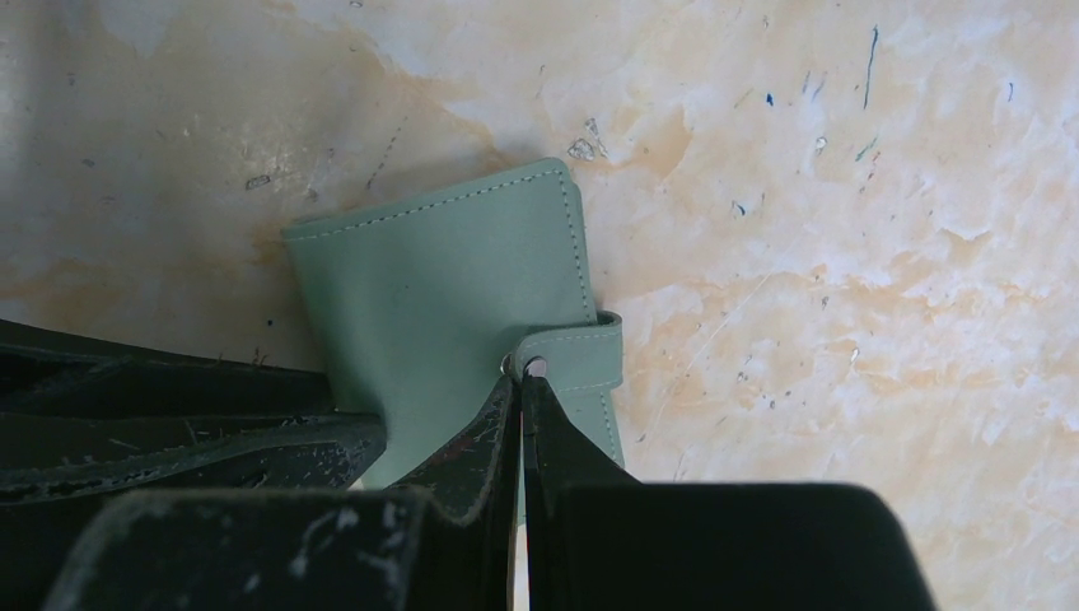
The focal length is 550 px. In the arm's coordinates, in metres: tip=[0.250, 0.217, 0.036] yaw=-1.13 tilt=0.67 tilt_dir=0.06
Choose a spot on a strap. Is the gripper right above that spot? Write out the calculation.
Strap: at (578, 349)
Spot straight below the gripper: (516, 373)
Offset right in the picture ≈ 0.019 m
Offset up in the picture ≈ 0.005 m
Picture right, in the arm's axes = (cos(yaw), sin(yaw)) = (cos(-1.13), sin(-1.13)) = (0.427, -0.904)
Picture up, in the arm's axes = (-sin(yaw), cos(yaw)) = (0.904, 0.427)
Move = offset right × picture right + offset up × picture up = 0.019 × (0.427, -0.904) + 0.005 × (0.904, 0.427) = (0.013, -0.015) m
Goal = tip + move = (0.250, 0.217) + (0.013, -0.015) = (0.263, 0.202) m
Distance to move = √(0.013² + (-0.015)²) = 0.01985 m
Lined up (within 0.02 m)? 0.01985 < 0.02, so yes
